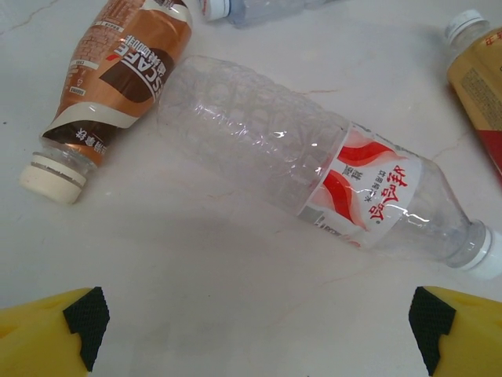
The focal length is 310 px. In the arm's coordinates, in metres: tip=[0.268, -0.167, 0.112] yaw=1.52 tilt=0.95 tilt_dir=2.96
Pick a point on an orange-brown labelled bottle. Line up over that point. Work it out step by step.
Orange-brown labelled bottle: pixel (129, 50)
Spot straight below the gripper: (227, 326)
Offset right in the image: about -0.072 m
Offset up in the image: about 0.157 m
Image right, in the arm's axes = (cos(yaw), sin(yaw)) = (cos(1.52), sin(1.52)) = (0.051, 0.999)
Image up, in the arm's axes = (-sin(yaw), cos(yaw)) = (-0.999, 0.051)
Move = offset right * image right + offset up * image up = -0.072 * (0.051, 0.999) + 0.157 * (-0.999, 0.051) = (-0.161, -0.064) m
New position = tip + move = (0.268, -0.167) + (-0.161, -0.064) = (0.107, -0.231) m
Length of the move = sqrt((-0.161)^2 + (-0.064)^2) = 0.173 m
Lined up already (within 0.02 m)? 0.173 >= 0.02, so no
